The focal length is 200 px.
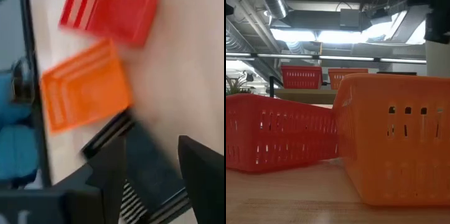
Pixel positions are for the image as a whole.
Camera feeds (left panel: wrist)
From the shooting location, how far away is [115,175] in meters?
0.069

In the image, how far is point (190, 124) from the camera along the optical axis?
0.293m

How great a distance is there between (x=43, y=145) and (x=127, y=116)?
21.3cm

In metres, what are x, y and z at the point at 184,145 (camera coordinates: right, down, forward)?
(0.034, 0.016, 0.092)

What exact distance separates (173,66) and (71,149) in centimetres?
25.1

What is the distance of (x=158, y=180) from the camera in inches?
12.31

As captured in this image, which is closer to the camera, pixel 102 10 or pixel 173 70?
pixel 173 70

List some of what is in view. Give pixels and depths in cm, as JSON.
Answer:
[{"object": "black basket", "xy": [149, 171], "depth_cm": 32.1}]

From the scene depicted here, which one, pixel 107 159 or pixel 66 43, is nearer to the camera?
pixel 107 159

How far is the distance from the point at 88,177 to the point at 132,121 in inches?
11.22

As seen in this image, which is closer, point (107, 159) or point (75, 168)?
point (107, 159)

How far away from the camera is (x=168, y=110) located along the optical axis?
0.312m

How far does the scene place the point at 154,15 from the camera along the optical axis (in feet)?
1.104

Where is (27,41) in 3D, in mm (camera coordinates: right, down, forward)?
(-196, -166, 499)

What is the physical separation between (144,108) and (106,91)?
0.267ft

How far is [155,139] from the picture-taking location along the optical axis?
321 millimetres

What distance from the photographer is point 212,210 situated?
0.066m

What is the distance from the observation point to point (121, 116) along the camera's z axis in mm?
354
